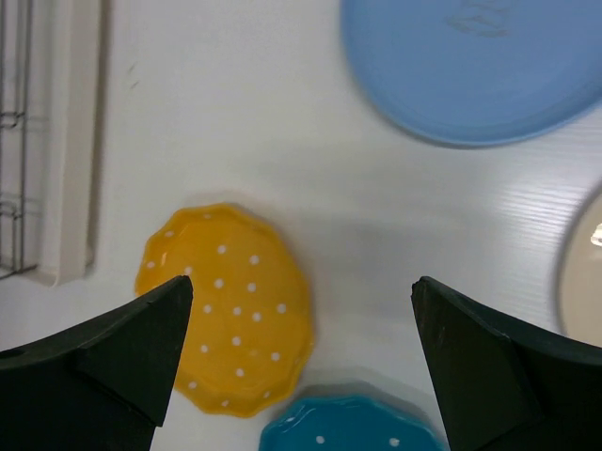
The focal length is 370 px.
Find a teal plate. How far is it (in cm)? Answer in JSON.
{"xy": [352, 423], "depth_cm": 29.6}
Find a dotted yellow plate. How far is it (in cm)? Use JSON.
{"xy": [249, 337], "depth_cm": 33.4}
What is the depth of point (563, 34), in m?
0.231
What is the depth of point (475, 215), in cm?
26.1
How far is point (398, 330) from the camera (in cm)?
28.7
